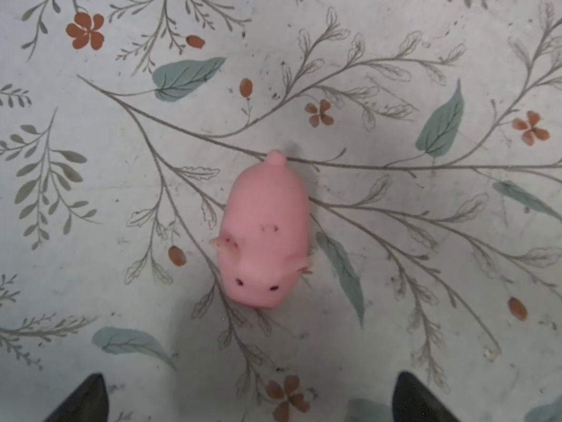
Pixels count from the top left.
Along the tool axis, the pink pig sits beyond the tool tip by 3.5 cm.
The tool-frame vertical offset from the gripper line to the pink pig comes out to 2.5 cm up.
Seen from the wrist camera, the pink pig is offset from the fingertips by 0.6 cm to the right.
